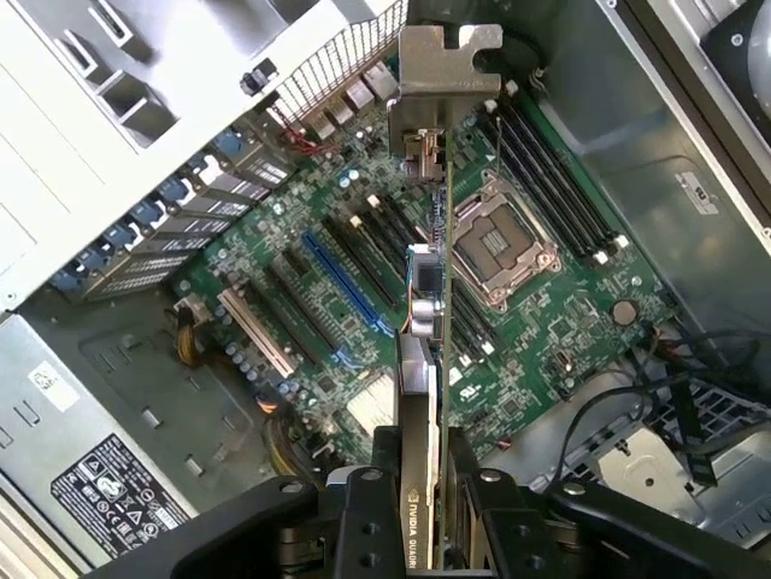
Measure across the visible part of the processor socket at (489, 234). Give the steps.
Physical span ~ 7.9 cm
Endpoints: (466, 202), (524, 281)
Span in the image = sqrt((524 - 466)**2 + (281 - 202)**2) = 98 px
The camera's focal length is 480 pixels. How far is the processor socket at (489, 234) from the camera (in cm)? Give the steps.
Depth = focal length * physical span / span in the image = 480 * 7.9 / 98 = 38.7 cm
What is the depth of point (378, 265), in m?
0.385
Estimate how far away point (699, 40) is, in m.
0.385
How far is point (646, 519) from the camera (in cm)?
9.5
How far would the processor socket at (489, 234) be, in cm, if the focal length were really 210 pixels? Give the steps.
Depth = focal length * physical span / span in the image = 210 * 7.9 / 98 = 16.9 cm
